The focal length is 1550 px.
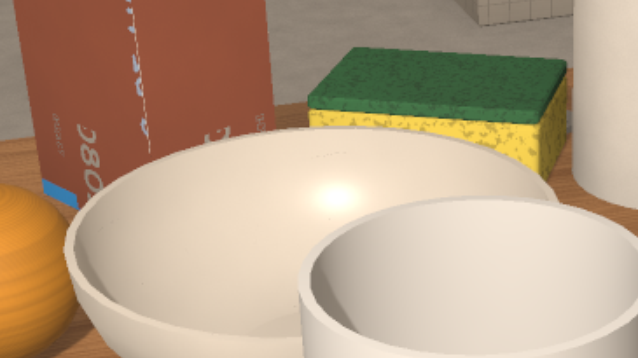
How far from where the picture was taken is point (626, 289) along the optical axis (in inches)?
15.60

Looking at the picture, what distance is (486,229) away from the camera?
0.42 m

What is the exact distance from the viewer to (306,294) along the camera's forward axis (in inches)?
14.77

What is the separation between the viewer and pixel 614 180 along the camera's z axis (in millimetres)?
626

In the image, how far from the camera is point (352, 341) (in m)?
0.35

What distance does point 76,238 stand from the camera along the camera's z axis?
1.661ft

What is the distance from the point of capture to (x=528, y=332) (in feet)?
1.41
